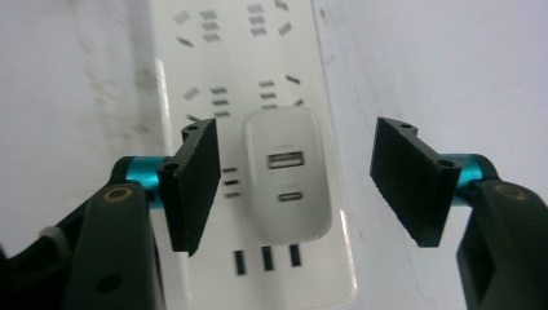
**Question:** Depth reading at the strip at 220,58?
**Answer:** 14cm

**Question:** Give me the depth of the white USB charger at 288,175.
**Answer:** 14cm

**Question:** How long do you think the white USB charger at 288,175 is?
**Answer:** 7cm

